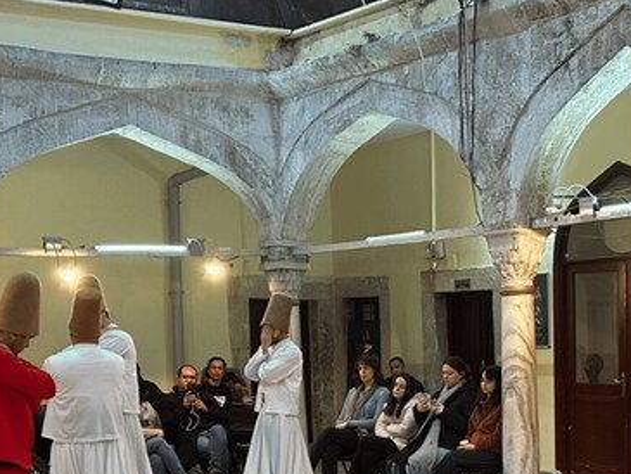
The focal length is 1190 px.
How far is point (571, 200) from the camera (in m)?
8.602
